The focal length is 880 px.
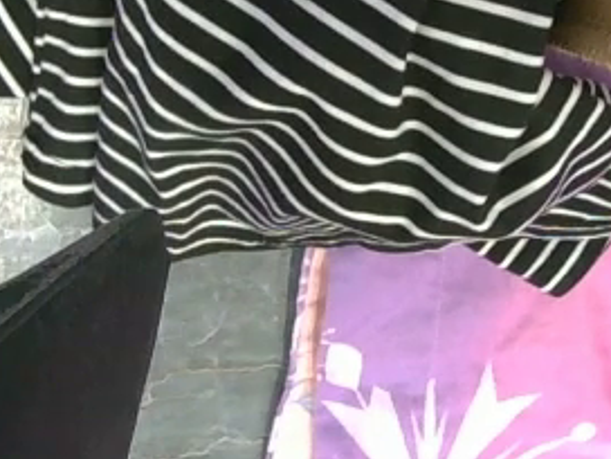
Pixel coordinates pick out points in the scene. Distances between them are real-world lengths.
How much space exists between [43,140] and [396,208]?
123 mm

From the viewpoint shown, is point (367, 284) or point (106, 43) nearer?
point (106, 43)

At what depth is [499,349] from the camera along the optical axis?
359 mm

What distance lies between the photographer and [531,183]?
0.745 feet

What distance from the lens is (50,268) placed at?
12.3 cm

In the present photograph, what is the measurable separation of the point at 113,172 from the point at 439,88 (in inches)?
4.47

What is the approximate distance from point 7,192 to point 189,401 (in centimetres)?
10.3

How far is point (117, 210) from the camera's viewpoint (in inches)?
11.26

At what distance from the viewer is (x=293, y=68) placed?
21.5cm

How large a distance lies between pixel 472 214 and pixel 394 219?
0.021 meters

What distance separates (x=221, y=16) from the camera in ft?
0.704

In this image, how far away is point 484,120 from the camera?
0.675ft

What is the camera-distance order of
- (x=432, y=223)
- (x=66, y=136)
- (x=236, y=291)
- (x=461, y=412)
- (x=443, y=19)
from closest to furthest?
(x=443, y=19), (x=432, y=223), (x=66, y=136), (x=236, y=291), (x=461, y=412)

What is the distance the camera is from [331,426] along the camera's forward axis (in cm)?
36.1

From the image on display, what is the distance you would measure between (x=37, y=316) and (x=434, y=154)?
0.427ft

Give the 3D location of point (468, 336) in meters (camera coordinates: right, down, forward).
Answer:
(0.066, 0.042, 0.355)

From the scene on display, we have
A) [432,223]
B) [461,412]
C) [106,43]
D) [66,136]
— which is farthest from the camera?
[461,412]

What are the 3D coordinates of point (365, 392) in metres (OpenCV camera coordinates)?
(0.024, 0.064, 0.358)

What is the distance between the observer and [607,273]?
1.136 ft

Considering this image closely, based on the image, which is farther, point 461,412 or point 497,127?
point 461,412

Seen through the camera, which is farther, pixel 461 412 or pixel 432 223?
pixel 461 412

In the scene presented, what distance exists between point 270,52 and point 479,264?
0.526 feet

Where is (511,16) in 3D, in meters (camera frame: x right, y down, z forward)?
(0.047, -0.049, 0.194)
